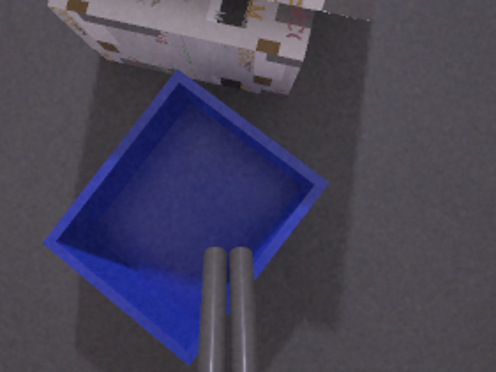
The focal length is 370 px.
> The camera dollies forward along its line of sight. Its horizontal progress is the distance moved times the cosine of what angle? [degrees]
89
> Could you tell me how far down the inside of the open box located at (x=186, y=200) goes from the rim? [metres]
0.030
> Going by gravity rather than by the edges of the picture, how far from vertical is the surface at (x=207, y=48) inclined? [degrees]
1
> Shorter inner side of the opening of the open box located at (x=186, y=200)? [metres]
0.062
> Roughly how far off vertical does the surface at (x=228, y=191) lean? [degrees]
90
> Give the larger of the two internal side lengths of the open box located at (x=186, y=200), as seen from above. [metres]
0.074
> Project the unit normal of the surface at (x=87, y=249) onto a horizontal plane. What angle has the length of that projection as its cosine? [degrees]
0
